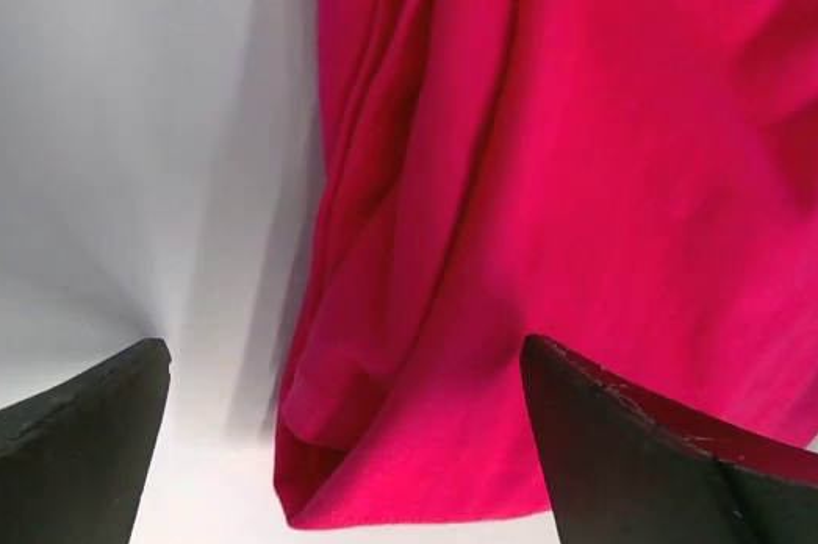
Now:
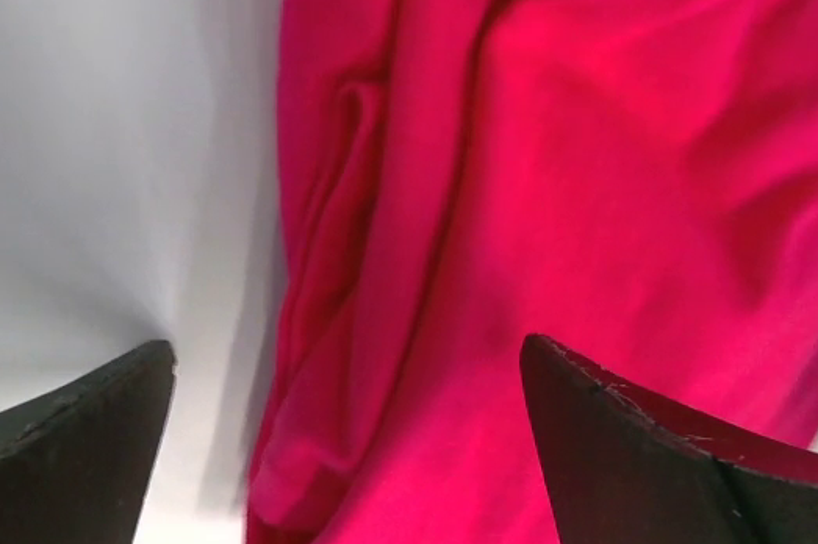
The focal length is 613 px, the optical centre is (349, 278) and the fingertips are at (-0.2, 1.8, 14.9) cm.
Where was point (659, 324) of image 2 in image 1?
[705, 238]
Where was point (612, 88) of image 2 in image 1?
out of view
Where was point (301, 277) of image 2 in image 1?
[340, 170]
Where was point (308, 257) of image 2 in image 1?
[349, 147]
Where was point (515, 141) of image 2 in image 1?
[563, 31]
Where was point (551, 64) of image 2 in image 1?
out of view
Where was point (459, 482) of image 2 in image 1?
[497, 397]
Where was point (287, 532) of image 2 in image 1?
[319, 448]
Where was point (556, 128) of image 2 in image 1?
[603, 22]
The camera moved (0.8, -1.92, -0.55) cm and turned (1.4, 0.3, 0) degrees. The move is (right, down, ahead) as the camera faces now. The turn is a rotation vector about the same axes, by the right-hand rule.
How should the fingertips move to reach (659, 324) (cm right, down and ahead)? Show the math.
Same point in image 1: (705, 238)
Lens distortion: small
Without the rotation = (705, 238) rotated by (-1.4, -0.3, 0) degrees = (700, 253)
Shift in y = 253 − 324 = -71 px
Pixels from centre = 253 − 278 = -25 px
Depth = (focal length × move down − pixels from centre × move ahead) ÷ shift = (613 × (-1.92) − (-25) × (-0.55)) ÷ (-71) = (-1176.96 − 13.75) ÷ (-71) = -1190.71 ÷ (-71) = 16.8 cm
Right of the camera = (x − centre x) × depth ÷ focal length = (659 − 349) × 16.8 ÷ 613 = 8.5 cm
Down from the camera = (y − centre y) × depth ÷ focal length = (324 − 278) × 16.8 ÷ 613 = 1.3 cm
Offset = (right, down, depth) − fingertips = (8.5, 1.3, 16.8) − (-0.2, 1.8, 14.9) = (8.7, -0.5, 1.9) cm
Would the fingertips close on that exact spot? no
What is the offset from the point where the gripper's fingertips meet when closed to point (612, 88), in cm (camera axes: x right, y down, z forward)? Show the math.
Same point in image 1: out of view, so can't triangulate
Estimated depth ≈ 14.2 cm
Right of the camera = (x − centre x) × depth ÷ focal length = (612 − 349) × 14.2 ÷ 613 = 6.1 cm
Down from the camera = (y − centre y) × depth ÷ focal length = (88 − 278) × 14.2 ÷ 613 = -4.4 cm
Offset = (right, down, depth) − fingertips = (6.1, -4.4, 14.2) − (-0.2, 1.8, 14.9) = (6.3, -6.2, -0.7) cm
Would the fingertips close on that exact spot? no
